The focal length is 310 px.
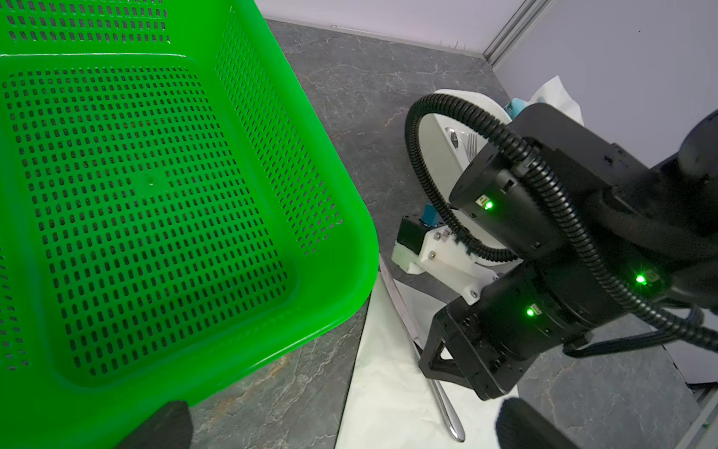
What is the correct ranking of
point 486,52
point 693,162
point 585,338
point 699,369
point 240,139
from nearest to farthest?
point 693,162 < point 585,338 < point 240,139 < point 699,369 < point 486,52

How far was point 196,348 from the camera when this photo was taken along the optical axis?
237 millimetres

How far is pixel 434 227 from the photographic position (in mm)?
285

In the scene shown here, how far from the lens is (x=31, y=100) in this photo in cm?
26.8

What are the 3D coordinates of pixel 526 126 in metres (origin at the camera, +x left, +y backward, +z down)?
(-0.087, -0.175, -0.048)

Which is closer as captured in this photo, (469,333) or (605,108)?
(469,333)

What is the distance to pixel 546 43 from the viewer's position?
71.1 centimetres

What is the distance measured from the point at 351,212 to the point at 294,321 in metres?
0.096

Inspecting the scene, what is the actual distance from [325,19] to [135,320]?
515 mm

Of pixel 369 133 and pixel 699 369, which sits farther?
pixel 699 369

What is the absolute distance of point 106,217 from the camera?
0.828ft

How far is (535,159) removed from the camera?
0.168 metres

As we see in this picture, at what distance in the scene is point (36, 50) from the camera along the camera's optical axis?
0.283 m

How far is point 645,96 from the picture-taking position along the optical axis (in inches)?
23.51

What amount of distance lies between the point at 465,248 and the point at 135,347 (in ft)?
0.894

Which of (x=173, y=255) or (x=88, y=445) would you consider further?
(x=173, y=255)

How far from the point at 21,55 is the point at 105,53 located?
6.7cm

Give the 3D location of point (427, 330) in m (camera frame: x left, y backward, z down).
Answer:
(-0.075, -0.348, 0.110)

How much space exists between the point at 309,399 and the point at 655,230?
0.830ft

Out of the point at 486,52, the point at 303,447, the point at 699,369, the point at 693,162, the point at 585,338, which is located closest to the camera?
the point at 693,162

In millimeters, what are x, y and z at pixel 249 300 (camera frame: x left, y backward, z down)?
(100, -275, 65)

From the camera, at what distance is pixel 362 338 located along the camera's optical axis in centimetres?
31.2

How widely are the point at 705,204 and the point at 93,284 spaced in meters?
0.369
